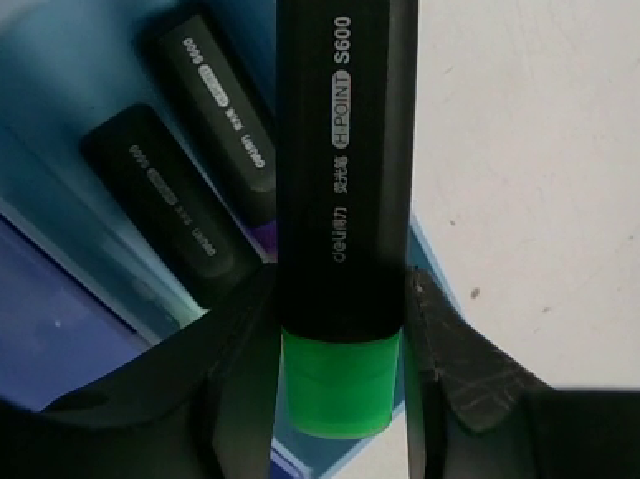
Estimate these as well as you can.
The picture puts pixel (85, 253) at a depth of 19.8 cm.
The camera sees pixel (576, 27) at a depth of 28.4 cm.
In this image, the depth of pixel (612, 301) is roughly 43.1 cm.
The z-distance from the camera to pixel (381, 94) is 11.2 cm.
